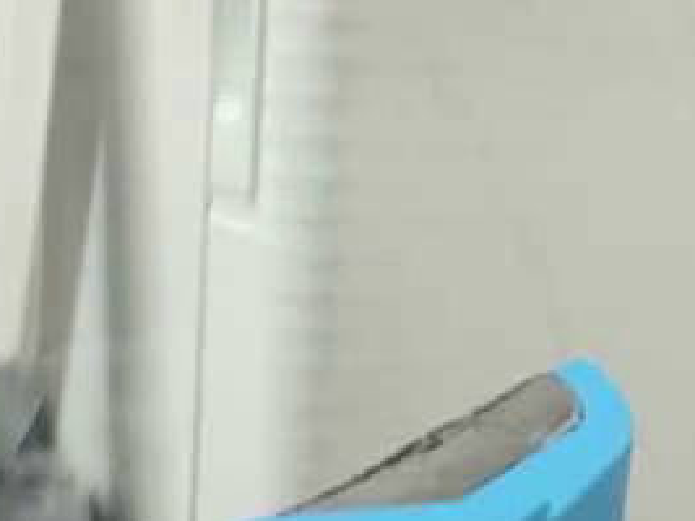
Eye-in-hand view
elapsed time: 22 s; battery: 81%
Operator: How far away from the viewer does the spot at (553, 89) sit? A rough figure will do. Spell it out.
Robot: nine inches
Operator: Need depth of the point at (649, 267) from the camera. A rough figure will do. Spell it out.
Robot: ten inches
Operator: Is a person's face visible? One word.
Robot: No
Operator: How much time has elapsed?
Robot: The elapsed time is 22 s.
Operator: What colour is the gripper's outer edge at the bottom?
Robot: Bright blue
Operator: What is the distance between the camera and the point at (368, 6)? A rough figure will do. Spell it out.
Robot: eight inches
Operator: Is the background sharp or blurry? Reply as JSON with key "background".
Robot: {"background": "blurry"}
